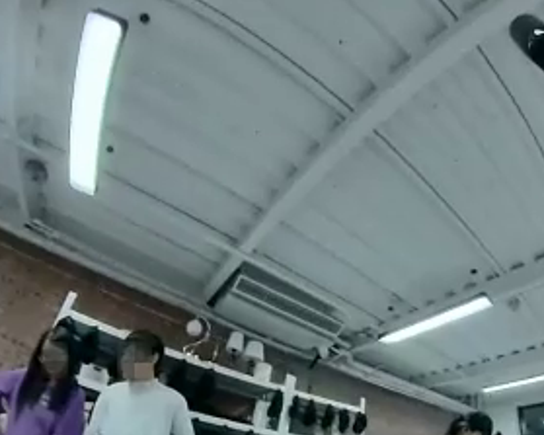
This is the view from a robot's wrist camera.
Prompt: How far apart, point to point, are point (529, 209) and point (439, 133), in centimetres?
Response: 97.1

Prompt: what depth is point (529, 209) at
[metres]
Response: 1.763

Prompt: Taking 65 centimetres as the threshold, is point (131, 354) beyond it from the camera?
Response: yes

